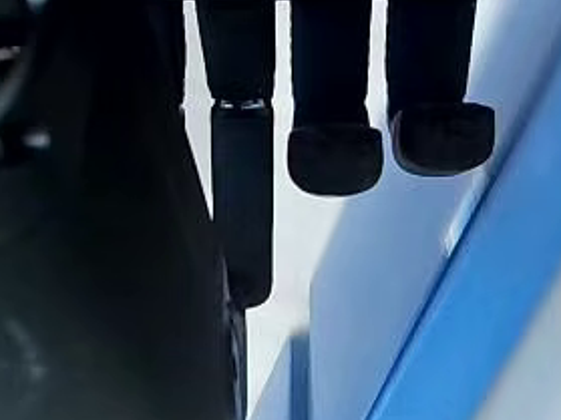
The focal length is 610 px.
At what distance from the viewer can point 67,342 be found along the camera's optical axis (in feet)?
0.202

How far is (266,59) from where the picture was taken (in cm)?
13.6

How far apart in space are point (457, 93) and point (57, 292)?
0.336 feet

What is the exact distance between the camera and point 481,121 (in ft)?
0.433

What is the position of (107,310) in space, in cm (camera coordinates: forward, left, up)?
(6.1, 1.7, -1.0)

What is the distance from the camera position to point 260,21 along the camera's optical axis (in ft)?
0.425

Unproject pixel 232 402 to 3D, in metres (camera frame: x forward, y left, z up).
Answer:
(0.089, 0.007, -0.028)

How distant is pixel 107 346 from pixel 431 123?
9.2 centimetres

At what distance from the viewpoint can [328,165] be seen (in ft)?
0.452

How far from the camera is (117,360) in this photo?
0.218ft

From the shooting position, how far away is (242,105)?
0.137 meters

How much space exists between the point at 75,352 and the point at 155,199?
0.018m

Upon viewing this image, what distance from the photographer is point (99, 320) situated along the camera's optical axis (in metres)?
0.062

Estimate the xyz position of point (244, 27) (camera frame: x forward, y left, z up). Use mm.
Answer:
(129, 8, 39)

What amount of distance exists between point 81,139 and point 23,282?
14mm

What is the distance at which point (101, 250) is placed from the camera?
0.057 metres
